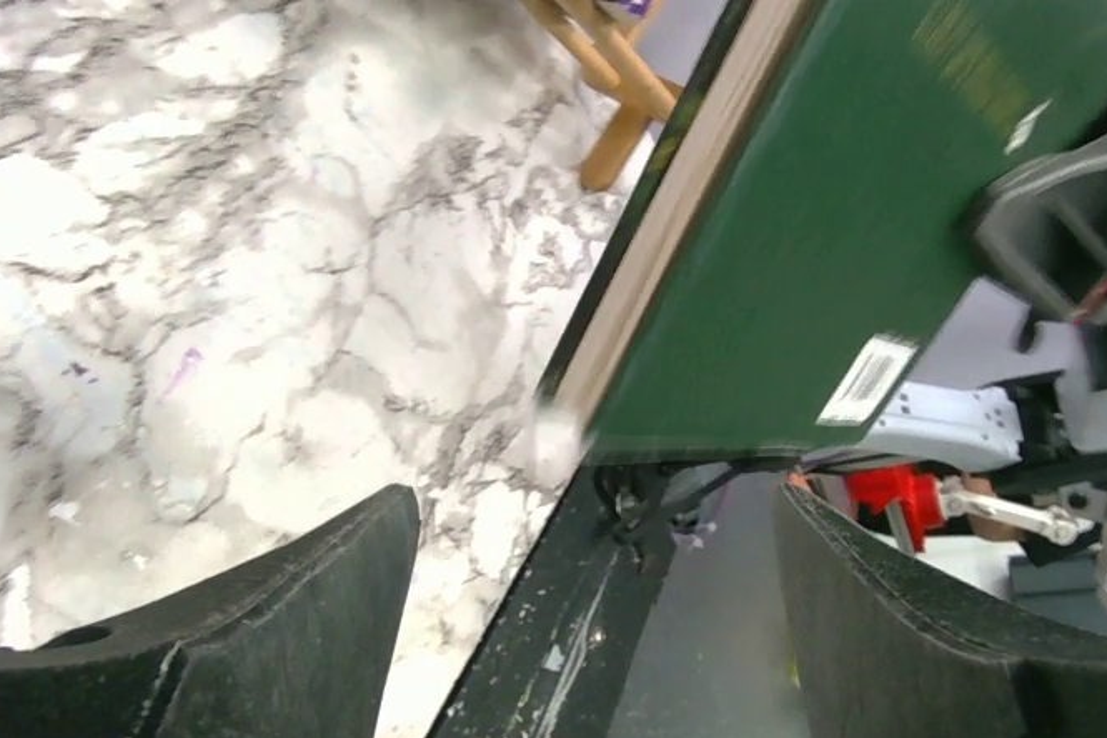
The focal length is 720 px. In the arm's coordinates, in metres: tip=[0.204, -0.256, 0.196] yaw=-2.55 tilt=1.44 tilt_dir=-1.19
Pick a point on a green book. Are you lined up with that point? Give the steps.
Green book: at (789, 267)
Where the gripper would land if lowered straight down: (129, 595)
Offset right in the image ≈ 0.029 m
Offset up in the image ≈ 0.063 m
Image right, in the arm's axes = (cos(yaw), sin(yaw)) = (cos(-2.55), sin(-2.55)) = (-0.830, -0.558)
Image up, in the arm's axes = (-sin(yaw), cos(yaw)) = (0.558, -0.830)
Move = offset right × image right + offset up × image up = 0.029 × (-0.830, -0.558) + 0.063 × (0.558, -0.830) = (0.011, -0.068) m
Target = tip + move = (0.204, -0.256) + (0.011, -0.068) = (0.215, -0.324) m
Distance to move = √(0.011² + (-0.068)²) = 0.069 m
Lined up (within 0.02 m)? 0.069 ≥ 0.02, so no
